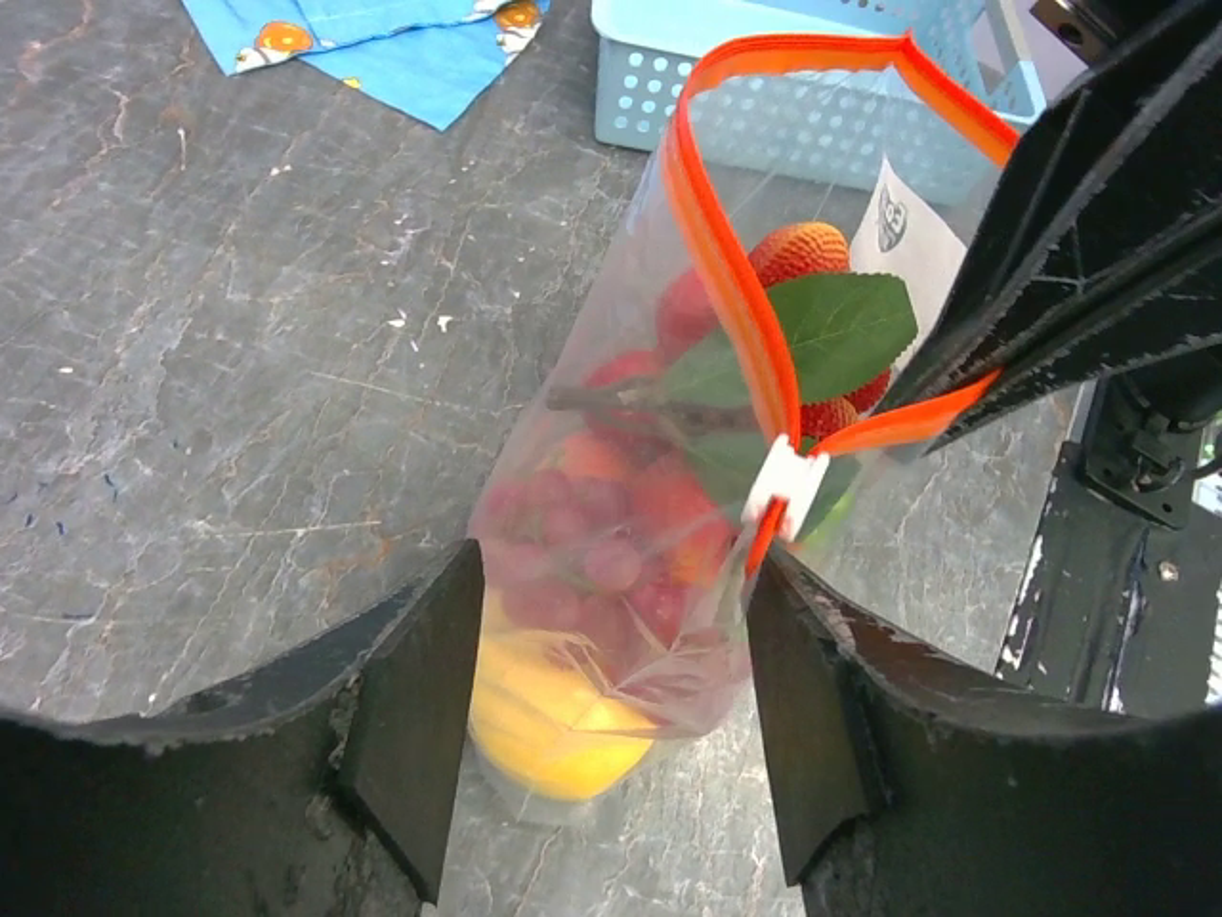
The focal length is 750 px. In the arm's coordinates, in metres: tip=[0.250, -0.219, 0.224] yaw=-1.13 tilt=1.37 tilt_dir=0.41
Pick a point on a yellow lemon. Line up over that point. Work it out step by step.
Yellow lemon: at (537, 744)
Spot straight below the gripper: (542, 717)
Error right in the image ≈ -0.006 m
Error up in the image ≈ -0.020 m
Image right, in the arm's axes = (cos(yaw), sin(yaw)) = (cos(-1.13), sin(-1.13)) = (0.427, -0.904)
Image up, in the arm's axes = (-sin(yaw), cos(yaw)) = (0.904, 0.427)
Move = error right * image right + error up * image up = -0.006 * (0.427, -0.904) + (-0.020) * (0.904, 0.427) = (-0.021, -0.003) m
Goal = tip + move = (0.250, -0.219) + (-0.021, -0.003) = (0.229, -0.222) m
Distance to move = sqrt((-0.021)^2 + (-0.003)^2) = 0.021 m
Lined up already (within 0.02 m)? 0.021 >= 0.02, so no
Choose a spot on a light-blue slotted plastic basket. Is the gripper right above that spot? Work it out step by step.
Light-blue slotted plastic basket: at (638, 39)
Spot straight below the gripper: (542, 717)
Error right in the image ≈ 0.033 m
Error up in the image ≈ 0.359 m
Image right, in the arm's axes = (cos(yaw), sin(yaw)) = (cos(-1.13), sin(-1.13)) = (0.427, -0.904)
Image up, in the arm's axes = (-sin(yaw), cos(yaw)) = (0.904, 0.427)
Move = error right * image right + error up * image up = 0.033 * (0.427, -0.904) + 0.359 * (0.904, 0.427) = (0.339, 0.123) m
Goal = tip + move = (0.250, -0.219) + (0.339, 0.123) = (0.589, -0.096) m
Distance to move = sqrt(0.339^2 + 0.123^2) = 0.361 m
Lined up (within 0.02 m)? 0.361 >= 0.02, so no
